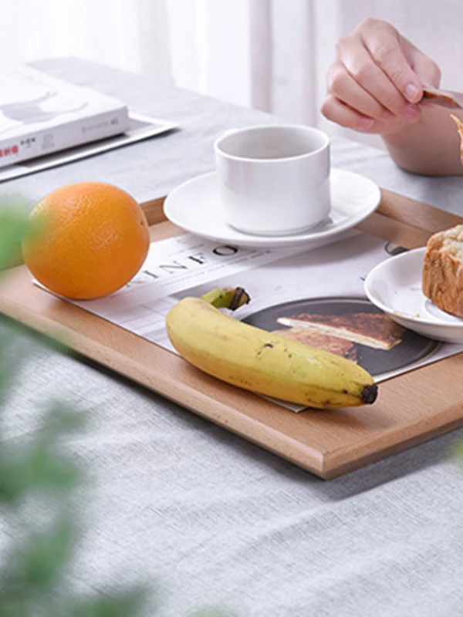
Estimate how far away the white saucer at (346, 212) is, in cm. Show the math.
Edge pixels: (163, 211), (379, 204)
Actual span ≈ 15.9 cm
Span in pixels = √((379 - 163)² + (211 - 204)²) = 216 px
Focal length ≈ 2600 px
Distance from the camera = focal length · actual span / span in pixels = 2600 · 15.9 / 216 = 191.4 cm
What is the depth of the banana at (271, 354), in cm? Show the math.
Edge pixels: (166, 319), (370, 404)
Actual span ≈ 13.9 cm
Span in pixels = √((370 - 166)² + (404 - 319)²) = 221 px
Distance from the camera = focal length · actual span / span in pixels = 2600 · 13.9 / 221 = 163.5 cm
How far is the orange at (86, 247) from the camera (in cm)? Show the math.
Edge pixels: (23, 242), (150, 242)
Actual span ≈ 8.6 cm
Span in pixels = 150 - 23 = 127 px
Distance from the camera = focal length · actual span / span in pixels = 2600 · 8.6 / 127 = 176.1 cm
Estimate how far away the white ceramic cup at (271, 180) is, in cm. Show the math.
Edge pixels: (216, 172), (330, 172)
Actual span ≈ 8.2 cm
Span in pixels = 330 - 216 = 114 px
Distance from the camera = focal length · actual span / span in pixels = 2600 · 8.2 / 114 = 187.0 cm
